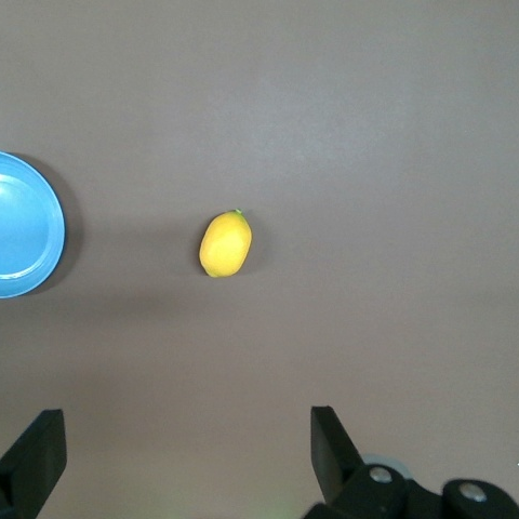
- Estimate the sideways and vertical offset of the lemon from the gripper's line of sight.
A: right: 0.025 m; down: 0.034 m
B: right: 0.025 m; up: 0.034 m
C: left: 0.025 m; up: 0.034 m
D: left: 0.025 m; down: 0.034 m
- B
